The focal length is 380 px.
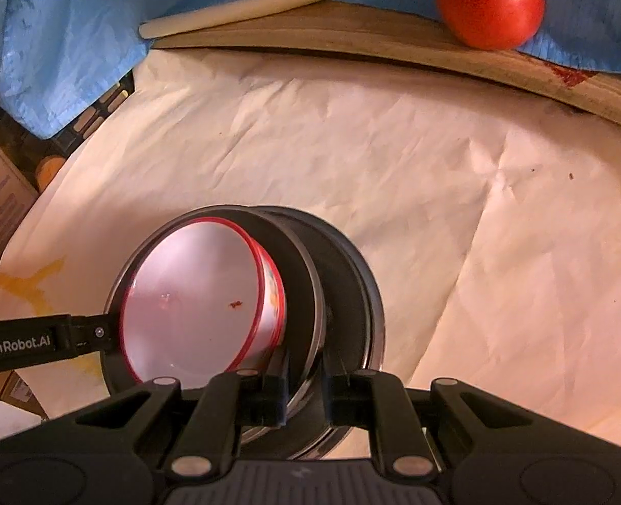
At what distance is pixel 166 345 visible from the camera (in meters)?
0.17

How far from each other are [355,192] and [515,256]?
11.8cm

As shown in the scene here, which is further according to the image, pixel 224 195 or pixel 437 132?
pixel 224 195

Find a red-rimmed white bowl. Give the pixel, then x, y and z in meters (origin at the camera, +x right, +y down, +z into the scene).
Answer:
[191,304], at (-0.057, 0.025, 0.174)

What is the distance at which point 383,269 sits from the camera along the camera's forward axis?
23.3 cm

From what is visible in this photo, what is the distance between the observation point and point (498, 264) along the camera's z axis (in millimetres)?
211

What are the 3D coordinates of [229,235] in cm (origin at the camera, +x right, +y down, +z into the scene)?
(-3.6, -0.7, 16.5)

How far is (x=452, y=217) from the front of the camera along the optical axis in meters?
0.23

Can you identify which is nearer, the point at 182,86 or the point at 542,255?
the point at 542,255

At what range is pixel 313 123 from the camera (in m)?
0.30

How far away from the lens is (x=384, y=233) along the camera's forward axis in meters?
0.24

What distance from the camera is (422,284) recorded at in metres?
0.22

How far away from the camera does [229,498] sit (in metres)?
0.05

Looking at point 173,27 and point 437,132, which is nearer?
point 437,132

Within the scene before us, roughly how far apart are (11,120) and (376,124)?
0.39 metres

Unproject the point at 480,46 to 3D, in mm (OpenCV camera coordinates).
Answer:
(107, -130, 196)

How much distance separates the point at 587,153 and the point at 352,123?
0.19 m

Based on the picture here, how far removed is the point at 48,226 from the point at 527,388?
0.43 meters
